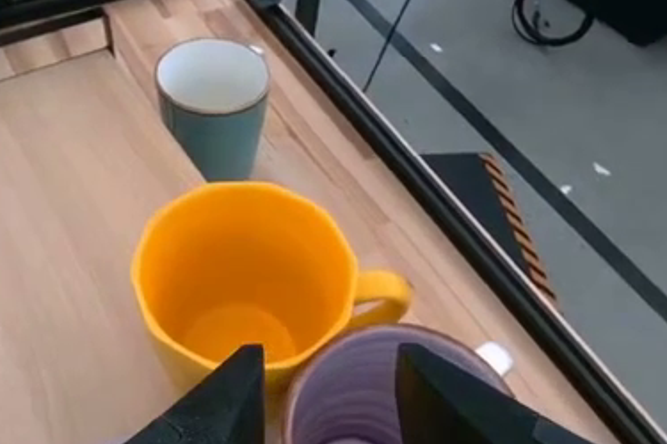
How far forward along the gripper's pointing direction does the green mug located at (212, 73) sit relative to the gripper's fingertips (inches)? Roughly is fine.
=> About 16 inches.
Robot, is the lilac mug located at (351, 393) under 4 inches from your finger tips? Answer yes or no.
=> No.
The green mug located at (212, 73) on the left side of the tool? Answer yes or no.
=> Yes.
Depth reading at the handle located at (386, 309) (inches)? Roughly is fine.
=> About 10 inches.
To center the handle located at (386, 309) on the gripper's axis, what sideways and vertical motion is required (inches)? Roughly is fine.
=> Right: 1 inch / down: 2 inches.
